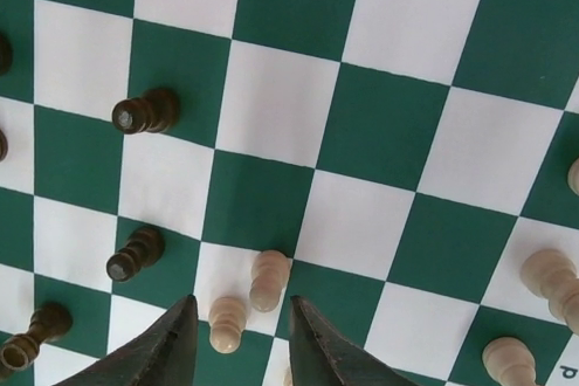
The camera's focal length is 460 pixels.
Question: is the dark brown pawn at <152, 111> farther than 3.7 cm from the gripper fingertips, measured straight-line? Format: JSON
Answer: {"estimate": true}

Question: The spot occupied by the board at <388, 117> is where the dark brown pawn at <152, 111> needs to end up; what move in the camera's left/right, up/down and forward/back directions gets it there? Answer in cm. Count left and down and forward as positive. Format: JSON
Answer: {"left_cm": -8.0, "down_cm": 0.1, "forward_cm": 0.5}

